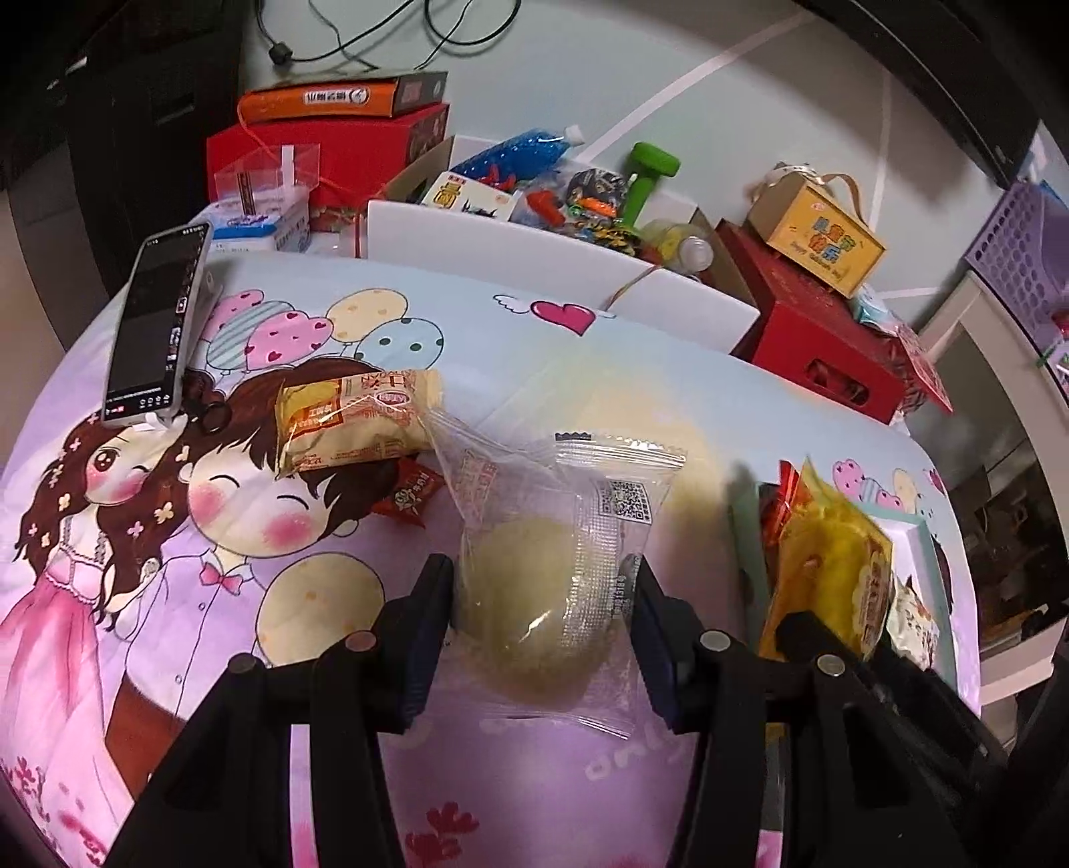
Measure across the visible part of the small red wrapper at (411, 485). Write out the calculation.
Actual size: about 3.5 cm
Edges: (395, 521), (423, 463)
Apparent size = sqrt((423 - 395)^2 + (521 - 463)^2) = 64 px
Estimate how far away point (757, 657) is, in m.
0.068
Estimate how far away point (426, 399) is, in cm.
21.9
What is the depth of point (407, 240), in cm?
33.6
